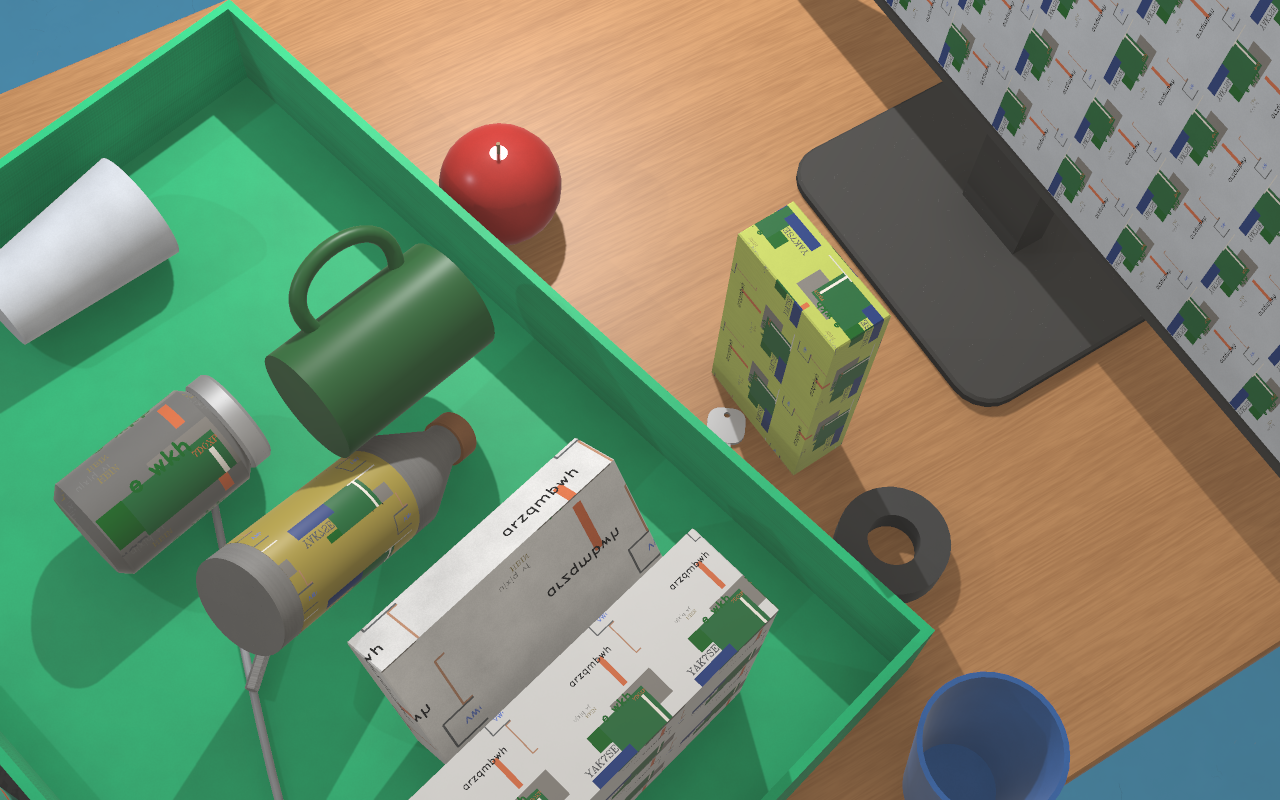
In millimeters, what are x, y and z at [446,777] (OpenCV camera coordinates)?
(-90, 175, 751)

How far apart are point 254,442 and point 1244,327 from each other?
558mm

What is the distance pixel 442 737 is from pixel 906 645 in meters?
0.26

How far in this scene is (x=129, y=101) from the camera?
3.399ft

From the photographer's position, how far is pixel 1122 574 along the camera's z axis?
3.236 feet

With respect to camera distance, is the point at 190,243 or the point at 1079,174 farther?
the point at 190,243

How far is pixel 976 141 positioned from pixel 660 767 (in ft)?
1.60

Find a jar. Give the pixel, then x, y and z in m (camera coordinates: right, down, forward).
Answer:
(162,474), at (-0.268, 0.042, 0.909)

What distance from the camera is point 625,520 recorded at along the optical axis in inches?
36.15

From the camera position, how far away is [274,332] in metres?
1.03

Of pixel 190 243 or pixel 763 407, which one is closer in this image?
pixel 763 407

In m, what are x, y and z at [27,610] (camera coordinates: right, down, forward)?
(-0.357, 0.123, 0.942)

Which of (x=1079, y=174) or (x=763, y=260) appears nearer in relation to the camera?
(x=763, y=260)

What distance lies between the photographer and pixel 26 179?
3.322ft

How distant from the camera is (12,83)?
7.184ft

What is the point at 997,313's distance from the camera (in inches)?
41.35

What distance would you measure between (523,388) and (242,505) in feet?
0.61

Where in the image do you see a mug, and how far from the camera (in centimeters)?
[376,340], 89.3 centimeters

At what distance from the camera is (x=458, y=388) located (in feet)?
3.34
